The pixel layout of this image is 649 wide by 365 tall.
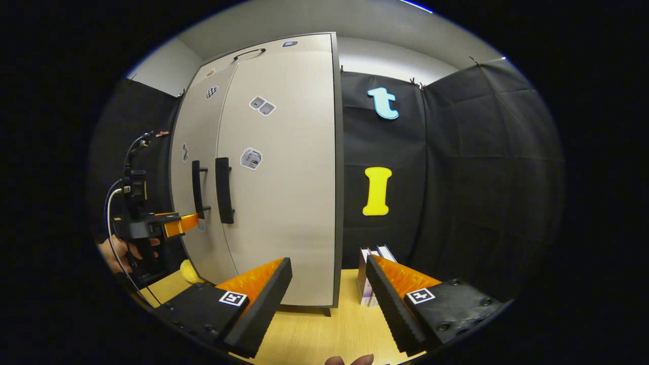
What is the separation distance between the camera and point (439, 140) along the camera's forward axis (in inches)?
32.11

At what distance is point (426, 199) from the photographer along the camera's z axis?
956 mm

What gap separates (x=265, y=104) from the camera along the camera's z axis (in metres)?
0.289

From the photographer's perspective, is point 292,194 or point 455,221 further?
point 455,221

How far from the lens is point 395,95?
2.989ft

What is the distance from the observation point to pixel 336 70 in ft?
0.940

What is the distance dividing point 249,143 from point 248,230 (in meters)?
0.214

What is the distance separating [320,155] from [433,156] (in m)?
0.941

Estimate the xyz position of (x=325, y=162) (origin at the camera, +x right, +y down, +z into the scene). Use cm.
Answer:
(0.0, -5.3, 31.0)

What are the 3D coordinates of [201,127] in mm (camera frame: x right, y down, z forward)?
(-311, -168, 292)

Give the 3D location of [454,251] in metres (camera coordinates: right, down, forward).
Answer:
(0.751, 0.431, 0.650)

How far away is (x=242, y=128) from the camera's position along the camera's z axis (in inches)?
11.53

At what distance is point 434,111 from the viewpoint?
2.700ft

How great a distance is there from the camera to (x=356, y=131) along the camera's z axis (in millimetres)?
905

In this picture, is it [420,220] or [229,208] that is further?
[420,220]

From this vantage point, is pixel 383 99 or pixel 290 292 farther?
pixel 383 99

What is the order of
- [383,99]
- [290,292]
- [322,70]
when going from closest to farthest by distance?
[322,70] < [290,292] < [383,99]

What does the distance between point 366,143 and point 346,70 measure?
68.4cm

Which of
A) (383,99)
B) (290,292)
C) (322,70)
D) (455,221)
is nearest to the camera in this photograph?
(322,70)

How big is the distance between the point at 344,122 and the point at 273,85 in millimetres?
673

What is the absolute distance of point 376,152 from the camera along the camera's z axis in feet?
3.039

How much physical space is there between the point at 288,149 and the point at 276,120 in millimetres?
77

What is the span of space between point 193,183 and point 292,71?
35.7cm
